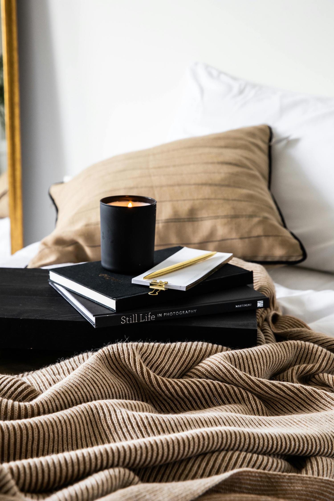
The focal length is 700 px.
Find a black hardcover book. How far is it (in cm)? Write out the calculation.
Pixel: (168, 310)
Edges: (75, 308), (268, 301)
Apparent size = √((268 - 75)² + (308 - 301)²) = 193 px
True size ≈ 24.7 cm
Depth = focal length × true size / apparent size = 700 × 24.7 / 193 = 89.6 cm
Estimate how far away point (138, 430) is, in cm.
70.0
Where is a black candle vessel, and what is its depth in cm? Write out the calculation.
Pixel: (127, 233)
Edges: (127, 195), (127, 273)
Apparent size = 273 - 195 = 78 px
True size ≈ 10.7 cm
Depth = focal length × true size / apparent size = 700 × 10.7 / 78 = 96.0 cm
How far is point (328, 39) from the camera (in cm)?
154.1
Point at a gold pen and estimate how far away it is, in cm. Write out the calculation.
Pixel: (179, 265)
Edges: (143, 278), (216, 252)
Apparent size = √((216 - 143)² + (278 - 252)²) = 77 px
True size ≈ 10.5 cm
Depth = focal length × true size / apparent size = 700 × 10.5 / 77 = 95.5 cm
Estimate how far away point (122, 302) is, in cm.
86.7
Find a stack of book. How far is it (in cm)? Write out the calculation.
Pixel: (170, 307)
Edges: (50, 284), (267, 307)
Apparent size = √((267 - 50)² + (307 - 284)²) = 218 px
True size ≈ 27.9 cm
Depth = focal length × true size / apparent size = 700 × 27.9 / 218 = 89.6 cm
